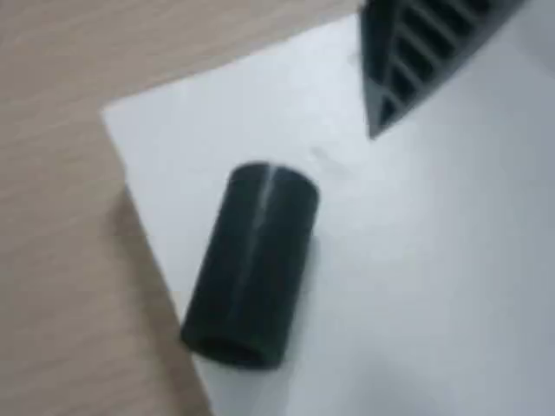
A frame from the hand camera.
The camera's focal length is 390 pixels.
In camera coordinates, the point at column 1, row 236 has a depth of 0.18 meters.
